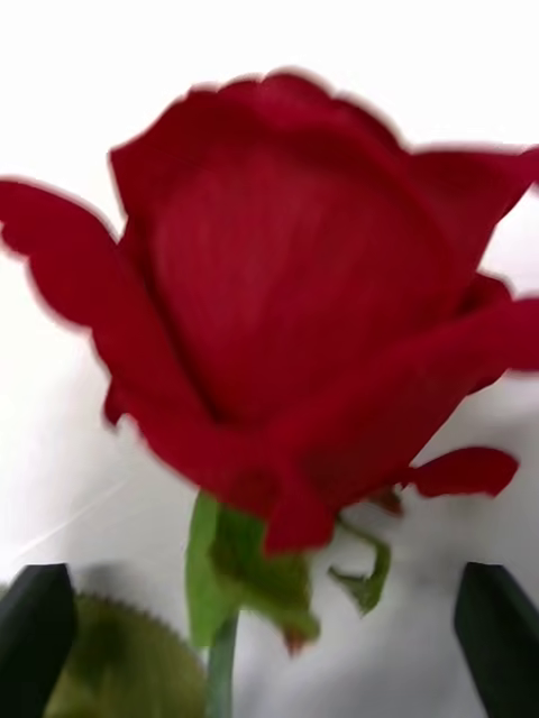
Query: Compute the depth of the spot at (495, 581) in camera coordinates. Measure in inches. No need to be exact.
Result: 4 inches
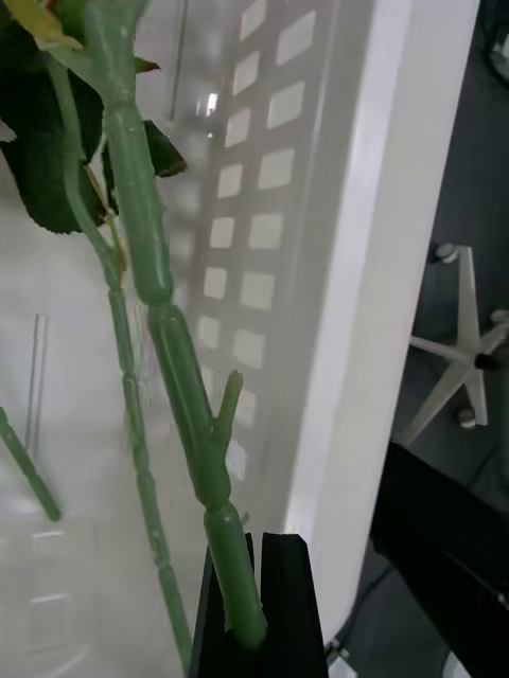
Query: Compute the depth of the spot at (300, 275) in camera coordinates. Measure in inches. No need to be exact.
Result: 6 inches
